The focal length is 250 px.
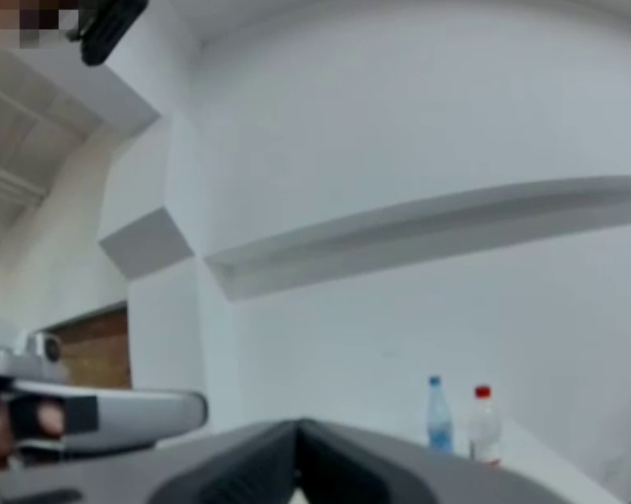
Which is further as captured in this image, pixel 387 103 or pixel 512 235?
pixel 387 103

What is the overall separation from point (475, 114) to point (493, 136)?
103 mm

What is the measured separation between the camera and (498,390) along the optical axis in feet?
2.013

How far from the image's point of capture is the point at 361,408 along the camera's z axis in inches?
27.34

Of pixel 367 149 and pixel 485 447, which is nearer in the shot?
pixel 485 447

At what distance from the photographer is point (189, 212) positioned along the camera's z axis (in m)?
0.836

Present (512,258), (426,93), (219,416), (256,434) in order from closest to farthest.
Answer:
(256,434) → (219,416) → (512,258) → (426,93)

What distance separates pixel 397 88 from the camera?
33.96 inches

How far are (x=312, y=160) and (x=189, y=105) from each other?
87.5cm

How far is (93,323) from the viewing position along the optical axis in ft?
3.738

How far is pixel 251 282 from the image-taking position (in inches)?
36.35

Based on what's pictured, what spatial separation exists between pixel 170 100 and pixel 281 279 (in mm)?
1022

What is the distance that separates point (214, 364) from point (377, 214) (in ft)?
2.342

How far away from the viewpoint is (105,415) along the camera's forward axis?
72 millimetres

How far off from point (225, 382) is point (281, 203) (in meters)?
0.642

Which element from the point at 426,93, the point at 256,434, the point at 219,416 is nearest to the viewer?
the point at 256,434

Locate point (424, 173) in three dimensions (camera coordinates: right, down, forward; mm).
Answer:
(328, -243, 727)

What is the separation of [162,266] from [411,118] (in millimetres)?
1036

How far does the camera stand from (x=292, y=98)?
0.967 metres

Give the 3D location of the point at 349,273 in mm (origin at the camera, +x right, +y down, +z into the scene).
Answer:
(118, 71, 844)

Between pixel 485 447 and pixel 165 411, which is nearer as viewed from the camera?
pixel 165 411

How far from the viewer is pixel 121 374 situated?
975 millimetres

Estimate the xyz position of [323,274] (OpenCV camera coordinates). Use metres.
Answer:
(0.029, 0.079, 0.865)
